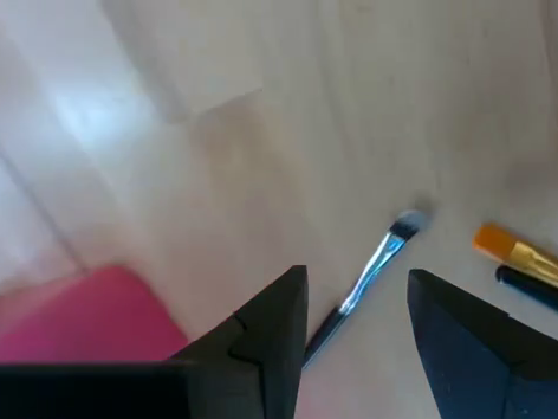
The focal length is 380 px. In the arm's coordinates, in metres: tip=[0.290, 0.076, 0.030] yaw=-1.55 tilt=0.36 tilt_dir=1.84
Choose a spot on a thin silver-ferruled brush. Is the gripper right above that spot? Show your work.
Thin silver-ferruled brush: at (371, 271)
Spot straight below the gripper: (378, 243)
Gap right in the image: about -0.002 m
Gap up in the image: about -0.012 m
Image right, in the arm's axes = (cos(yaw), sin(yaw)) = (cos(-1.55), sin(-1.55)) = (0.021, -1.000)
Image up, in the arm's axes = (-sin(yaw), cos(yaw)) = (1.000, 0.021)
Move = gap right * image right + gap up * image up = -0.002 * (0.021, -1.000) + (-0.012) * (1.000, 0.021) = (-0.012, 0.002) m
Target = tip + move = (0.290, 0.076) + (-0.012, 0.002) = (0.278, 0.078) m
Length of the move = sqrt((-0.012)^2 + 0.002^2) = 0.012 m
Lined up (within 0.02 m)? 0.012 < 0.02, so yes
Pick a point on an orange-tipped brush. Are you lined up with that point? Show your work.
Orange-tipped brush: at (545, 278)
Spot straight below the gripper: (378, 243)
Gap right in the image: about 0.052 m
Gap up in the image: about -0.004 m
Image right, in the arm's axes = (cos(yaw), sin(yaw)) = (cos(-1.55), sin(-1.55)) = (0.021, -1.000)
Image up, in the arm's axes = (-sin(yaw), cos(yaw)) = (1.000, 0.021)
Move = gap right * image right + gap up * image up = 0.052 * (0.021, -1.000) + (-0.004) * (1.000, 0.021) = (-0.003, -0.052) m
Target = tip + move = (0.290, 0.076) + (-0.003, -0.052) = (0.287, 0.024) m
Length of the move = sqrt((-0.003)^2 + (-0.052)^2) = 0.052 m
Lined up (within 0.02 m)? 0.052 >= 0.02, so no
